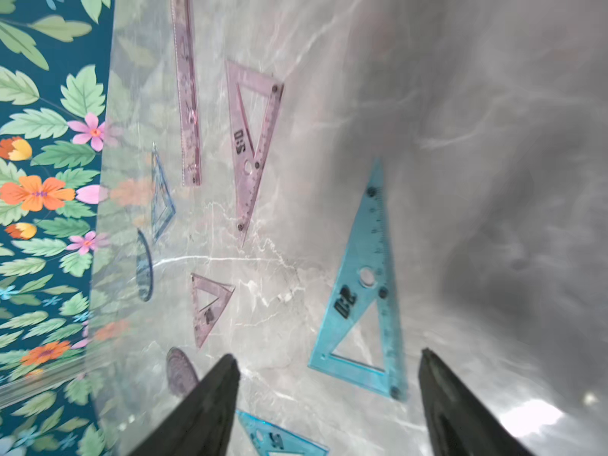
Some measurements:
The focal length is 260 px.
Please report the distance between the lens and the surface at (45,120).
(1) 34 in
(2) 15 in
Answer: (2)
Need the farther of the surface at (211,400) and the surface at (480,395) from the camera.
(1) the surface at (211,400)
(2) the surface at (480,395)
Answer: (2)
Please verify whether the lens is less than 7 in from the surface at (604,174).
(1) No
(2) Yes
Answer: (2)
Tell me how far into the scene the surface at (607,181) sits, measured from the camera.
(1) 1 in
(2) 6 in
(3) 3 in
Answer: (3)
